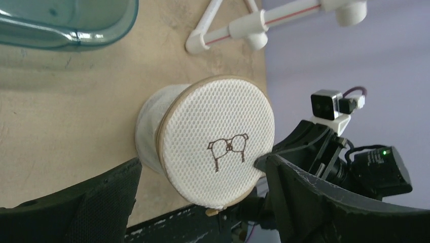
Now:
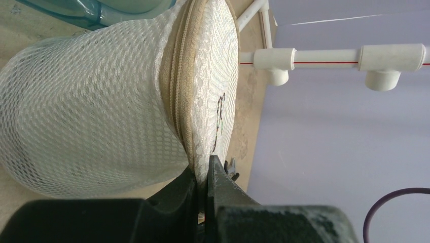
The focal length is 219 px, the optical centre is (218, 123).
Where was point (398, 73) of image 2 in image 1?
[363, 3]
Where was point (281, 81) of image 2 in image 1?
[260, 44]
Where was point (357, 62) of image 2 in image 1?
[320, 4]
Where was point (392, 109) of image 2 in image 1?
[398, 36]
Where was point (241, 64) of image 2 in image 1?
[221, 39]
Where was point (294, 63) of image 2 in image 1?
[266, 24]
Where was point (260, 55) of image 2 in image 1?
[234, 26]
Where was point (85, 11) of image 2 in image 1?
[67, 39]
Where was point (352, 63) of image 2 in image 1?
[317, 6]
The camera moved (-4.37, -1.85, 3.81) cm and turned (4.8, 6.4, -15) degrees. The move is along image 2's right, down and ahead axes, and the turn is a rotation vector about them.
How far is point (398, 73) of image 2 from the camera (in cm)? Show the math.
In image 1: (363, 3)
Lens distortion: small
Without the rotation = (363, 3) rotated by (-4.8, -6.4, 15) degrees = (347, 67)
Shift in x = 347 - 398 = -51 px
Pixels from centre = 347 - 218 = 129 px
Depth = (focal length * move right - pixels from centre * move ahead) / shift = (219 * (-4.37) - 129 * 3.81) / (-51) = (-957.03 - 491.49) / (-51) = -1448.52 / (-51) = 28.4 cm
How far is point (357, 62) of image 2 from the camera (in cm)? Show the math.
In image 1: (320, 4)
Lens distortion: small
Without the rotation = (320, 4) rotated by (-4.8, -6.4, 15) degrees = (311, 56)
Shift in x = 311 - 357 = -46 px
Pixels from centre = 311 - 218 = 93 px
Depth = (focal length * move right - pixels from centre * move ahead) / shift = (219 * (-4.37) - 93 * 3.81) / (-46) = (-957.03 - 354.33) / (-46) = -1311.36 / (-46) = 28.5 cm
